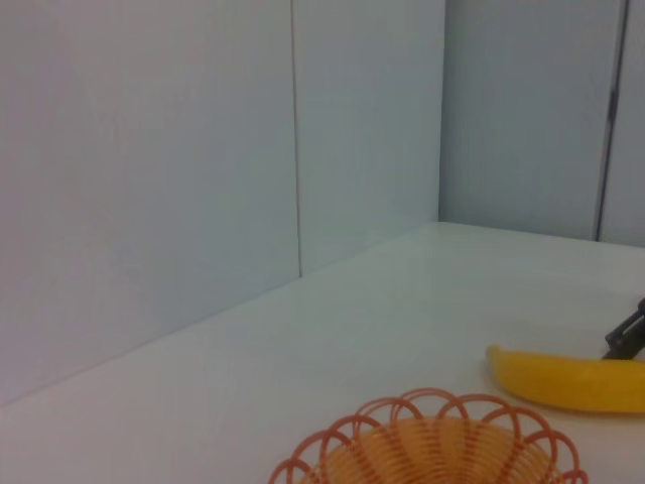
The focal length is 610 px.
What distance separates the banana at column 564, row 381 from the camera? The banana at column 564, row 381 sits about 47.3 centimeters away.
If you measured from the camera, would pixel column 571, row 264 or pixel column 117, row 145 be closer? It looks like pixel column 117, row 145 is nearer.
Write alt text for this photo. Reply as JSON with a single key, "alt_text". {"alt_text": "A woven basket with a looped rim and a yellow banana on a white table with pale panels around it"}
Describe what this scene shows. A white tabletop is enclosed by plain pale panels. At the bottom of the view is part of an orange-brown woven basket with a looped rim, and a yellow banana lies to the right of it. A black object is partly visible at the right edge, just behind the banana.
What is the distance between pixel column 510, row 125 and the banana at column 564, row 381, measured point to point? Approximately 62.3 centimeters.
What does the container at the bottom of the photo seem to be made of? Woven wicker or a similar material
